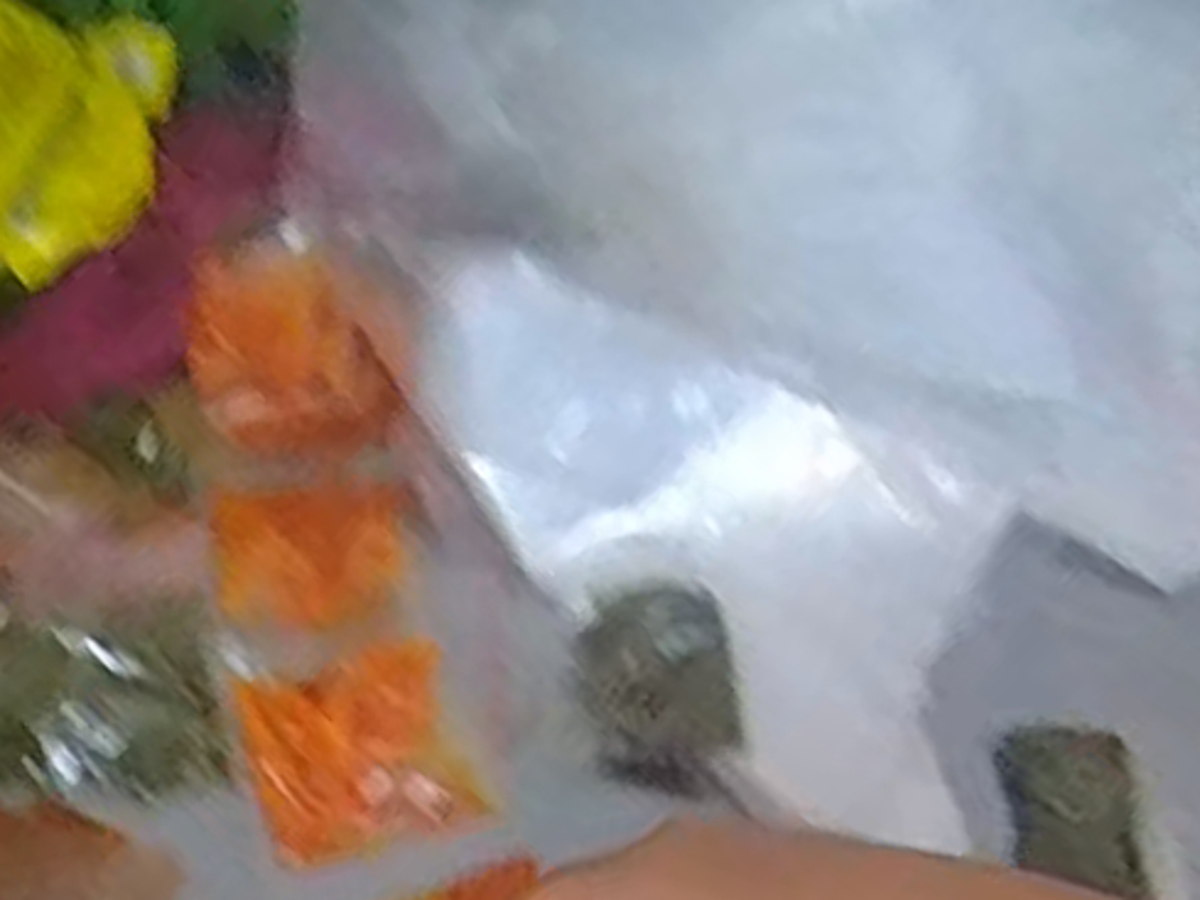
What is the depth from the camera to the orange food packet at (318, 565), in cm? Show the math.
Opposite edges: (211, 556), (402, 556)
Actual size across the line of sight ≈ 6.9 cm
Size in pixels = 402 - 211 = 191 px
Focal length ≈ 1640 px
Depth = focal length · actual size / size in pixels = 1640 · 6.9 / 191 = 59.2 cm
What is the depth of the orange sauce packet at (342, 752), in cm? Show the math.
Opposite edges: (244, 778), (448, 720)
Actual size across the line of sight ≈ 7.1 cm
Size in pixels = √((448 - 244)² + (778 - 720)²) = 212 px
Depth = focal length · actual size / size in pixels = 1640 · 7.1 / 212 = 54.9 cm
